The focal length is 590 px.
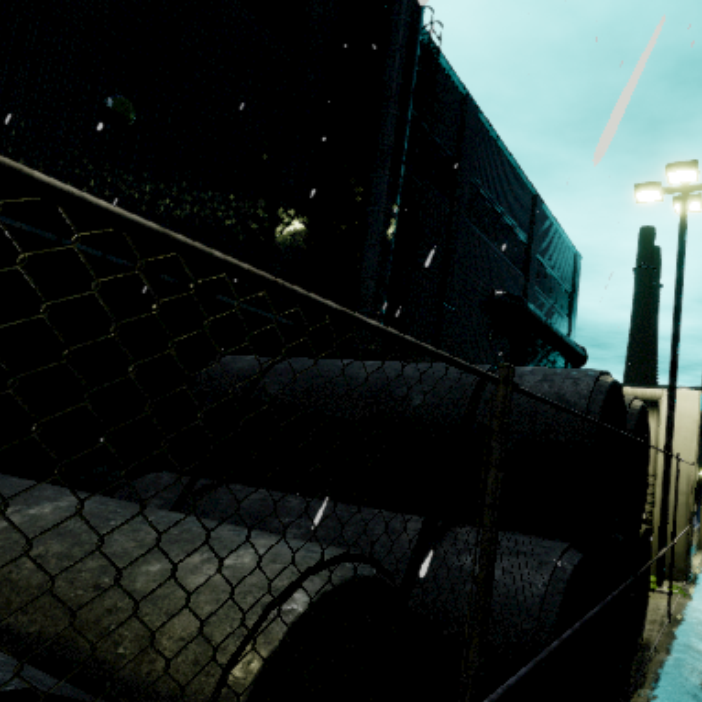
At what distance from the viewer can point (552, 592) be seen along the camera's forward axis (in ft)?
14.6

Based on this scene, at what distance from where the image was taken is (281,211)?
43.2 feet

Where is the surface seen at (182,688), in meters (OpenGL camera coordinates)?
(-0.37, -0.77, -1.37)

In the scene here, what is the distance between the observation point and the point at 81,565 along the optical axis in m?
3.87

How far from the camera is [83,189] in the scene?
997cm

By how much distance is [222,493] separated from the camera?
7.06 metres

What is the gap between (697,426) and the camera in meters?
14.2

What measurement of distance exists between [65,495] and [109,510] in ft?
2.27

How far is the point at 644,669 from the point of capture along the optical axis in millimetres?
7329

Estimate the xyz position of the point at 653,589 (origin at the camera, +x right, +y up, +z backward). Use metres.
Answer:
(6.98, -5.48, -12.33)

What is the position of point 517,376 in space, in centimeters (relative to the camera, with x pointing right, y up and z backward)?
(182, -28, -607)

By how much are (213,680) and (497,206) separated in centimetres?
2301

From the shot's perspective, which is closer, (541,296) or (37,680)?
(37,680)

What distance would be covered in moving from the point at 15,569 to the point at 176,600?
1391 millimetres

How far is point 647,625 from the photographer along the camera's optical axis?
9.50 m

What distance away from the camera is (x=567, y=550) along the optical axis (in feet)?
16.1

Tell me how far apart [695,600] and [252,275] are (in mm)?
14240

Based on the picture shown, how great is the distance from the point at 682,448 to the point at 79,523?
47.9ft

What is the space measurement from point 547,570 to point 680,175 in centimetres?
1228
